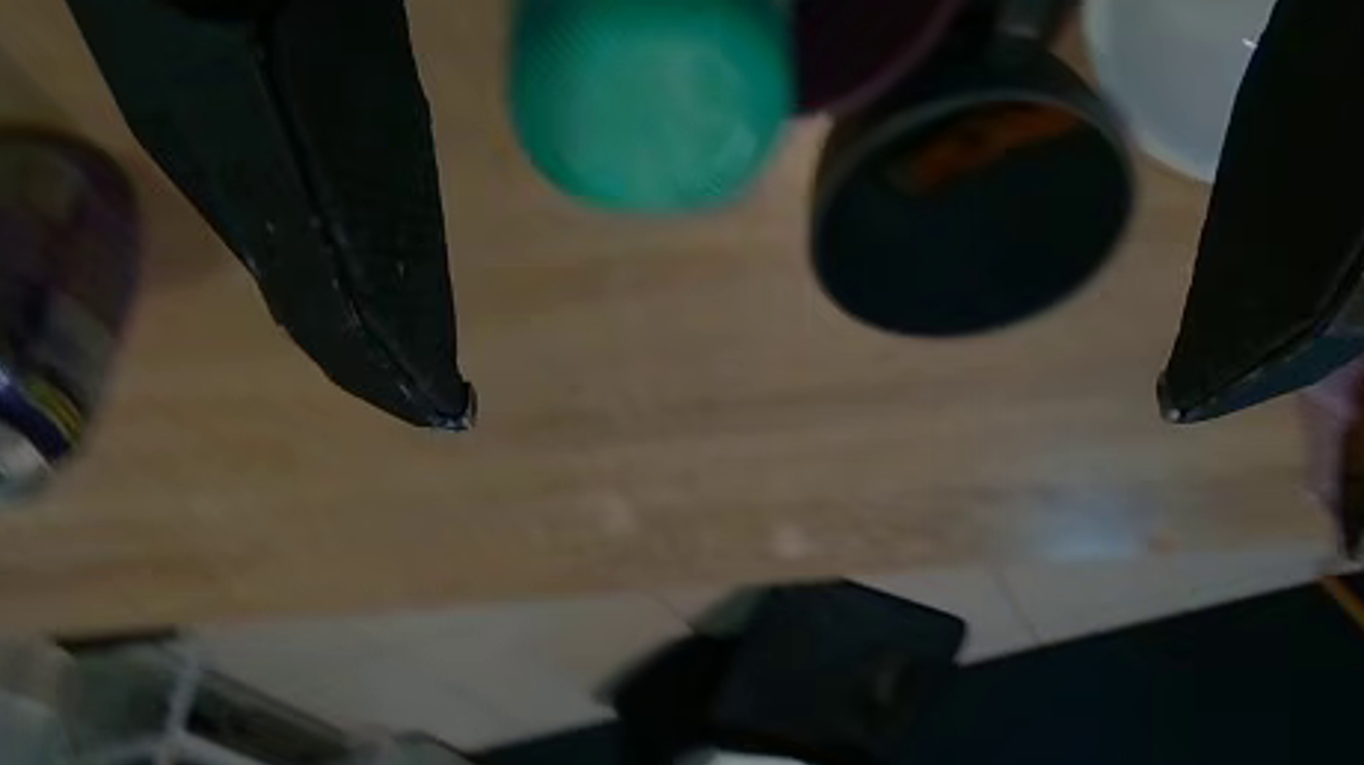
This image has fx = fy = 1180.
- Viewing this photo the right way up, on which side of the black cup at (974, 185) does the teal-capped bottle at (650, 54) appear: right or left?
= left
- Does moving the black cup at (974, 185) a short way to the left in the image take it farther from the teal-capped bottle at (650, 54)?
= no
- If the camera moved only as far as the teal-capped bottle at (650, 54) is away, would it still fall short of the black cup at (974, 185)?
= yes
